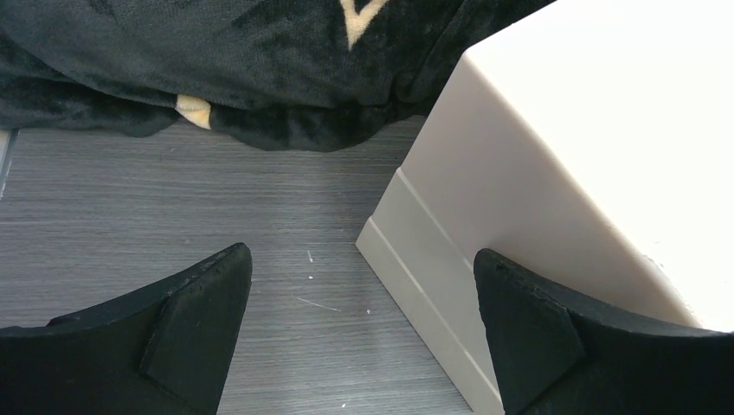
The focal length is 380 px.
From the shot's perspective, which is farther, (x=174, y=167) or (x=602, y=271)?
(x=174, y=167)

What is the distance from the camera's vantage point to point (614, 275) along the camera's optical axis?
0.104 metres

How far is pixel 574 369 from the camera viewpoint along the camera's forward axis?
0.253ft

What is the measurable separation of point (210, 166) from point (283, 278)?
11.8 cm

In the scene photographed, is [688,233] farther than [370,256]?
No

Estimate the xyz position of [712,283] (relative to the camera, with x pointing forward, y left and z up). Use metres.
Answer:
(0.097, -0.091, -0.019)

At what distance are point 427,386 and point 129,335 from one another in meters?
0.273

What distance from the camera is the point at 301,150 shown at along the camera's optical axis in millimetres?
343

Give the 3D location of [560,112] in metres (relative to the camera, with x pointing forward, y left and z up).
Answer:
(0.107, -0.056, 0.028)

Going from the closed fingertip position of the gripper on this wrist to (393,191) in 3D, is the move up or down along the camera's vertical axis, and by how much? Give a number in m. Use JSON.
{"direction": "up", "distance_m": 0.027}

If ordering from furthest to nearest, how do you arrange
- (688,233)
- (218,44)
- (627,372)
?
(218,44) > (688,233) > (627,372)

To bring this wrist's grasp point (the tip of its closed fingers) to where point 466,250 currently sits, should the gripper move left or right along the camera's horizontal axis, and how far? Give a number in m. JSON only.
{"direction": "right", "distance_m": 0.046}

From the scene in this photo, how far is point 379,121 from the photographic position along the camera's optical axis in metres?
0.346

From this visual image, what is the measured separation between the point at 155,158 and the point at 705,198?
0.353 meters

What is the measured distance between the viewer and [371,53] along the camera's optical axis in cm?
26.3

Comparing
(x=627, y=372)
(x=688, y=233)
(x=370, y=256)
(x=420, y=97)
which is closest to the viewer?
(x=627, y=372)

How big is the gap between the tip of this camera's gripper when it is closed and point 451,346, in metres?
0.131

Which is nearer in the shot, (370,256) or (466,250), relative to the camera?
(466,250)

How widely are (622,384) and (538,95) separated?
0.078 meters

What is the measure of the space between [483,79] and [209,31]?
203mm

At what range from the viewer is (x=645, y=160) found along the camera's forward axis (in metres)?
0.108

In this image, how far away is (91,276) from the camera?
28.5 cm

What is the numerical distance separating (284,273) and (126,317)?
0.782ft

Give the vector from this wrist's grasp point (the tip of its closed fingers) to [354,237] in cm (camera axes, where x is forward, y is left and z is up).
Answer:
(17.9, 0.8, -0.6)

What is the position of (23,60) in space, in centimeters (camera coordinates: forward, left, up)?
(24.9, 23.0, 10.0)

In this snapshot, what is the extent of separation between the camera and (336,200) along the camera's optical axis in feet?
1.104

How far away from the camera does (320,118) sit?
32.6 cm
